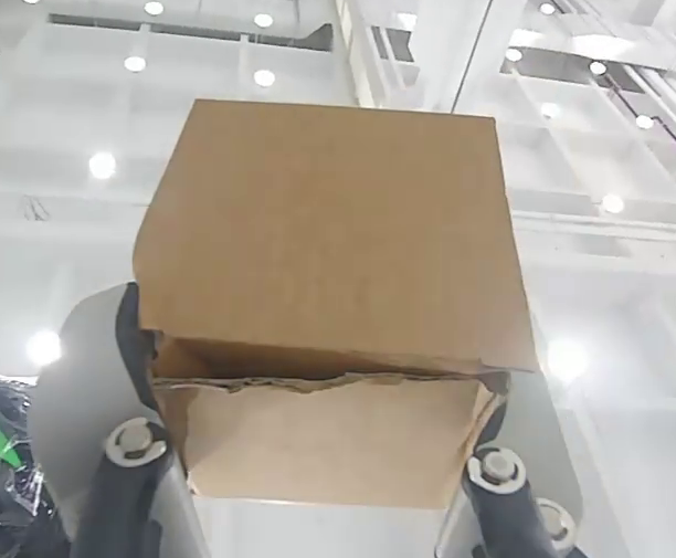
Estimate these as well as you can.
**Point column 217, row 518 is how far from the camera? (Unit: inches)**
299.5 in.

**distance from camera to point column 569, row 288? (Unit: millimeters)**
9201 mm.

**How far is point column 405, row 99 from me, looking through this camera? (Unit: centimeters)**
1008.2 cm.

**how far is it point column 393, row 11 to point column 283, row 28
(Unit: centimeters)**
300.5 cm.

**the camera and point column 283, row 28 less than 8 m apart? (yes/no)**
No.

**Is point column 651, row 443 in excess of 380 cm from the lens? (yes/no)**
Yes.

